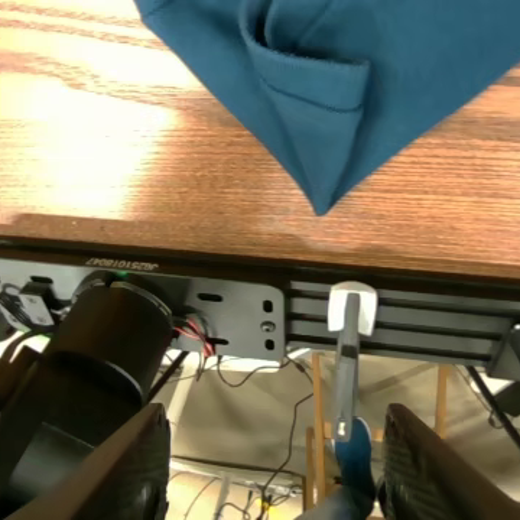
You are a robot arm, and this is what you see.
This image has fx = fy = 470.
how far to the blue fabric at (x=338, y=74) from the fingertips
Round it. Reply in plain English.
Straight-line range from the fingertips to the blue fabric at (x=338, y=74): 14 cm.
